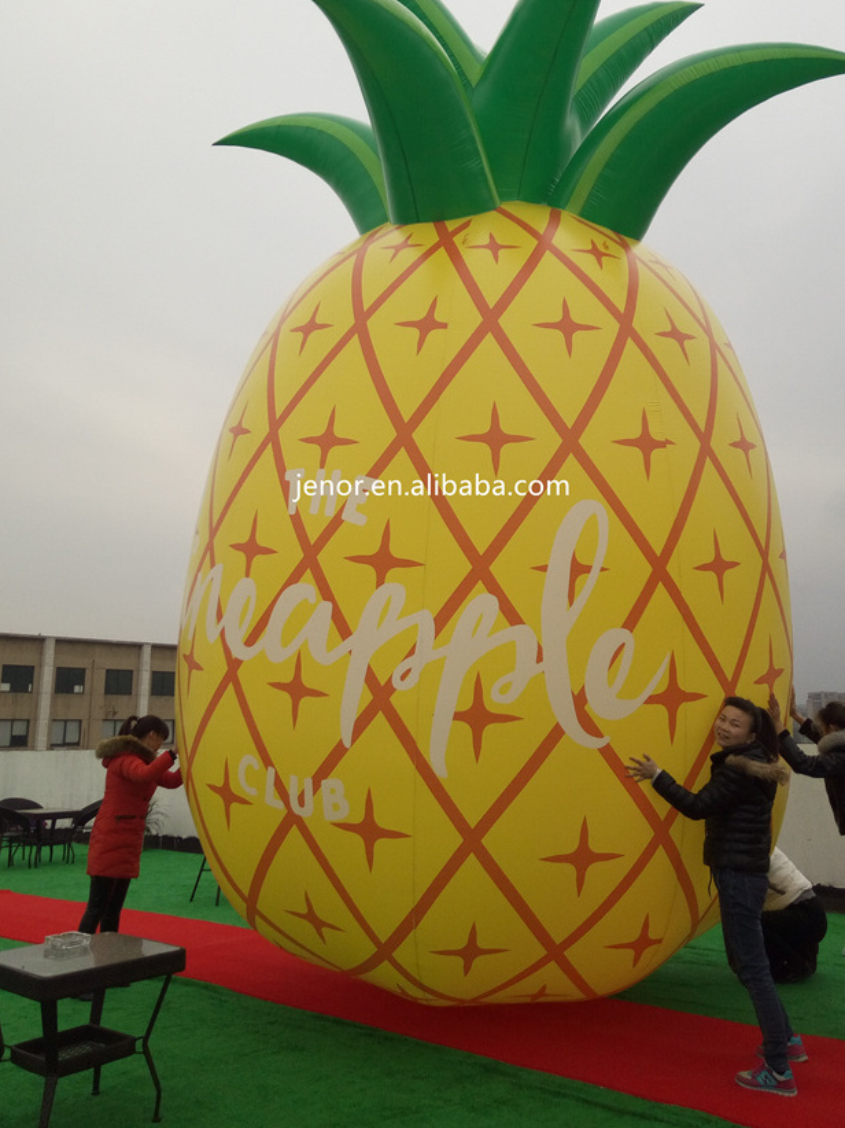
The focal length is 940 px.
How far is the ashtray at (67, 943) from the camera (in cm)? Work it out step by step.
Edge pixels: (42, 946), (90, 943)
Physical size ≈ 21.6 cm
Size in pixels = √((90 − 42)² + (946 − 943)²) = 48 px
Depth = focal length × physical size / size in pixels = 940 × 21.6 / 48 = 423.0 cm
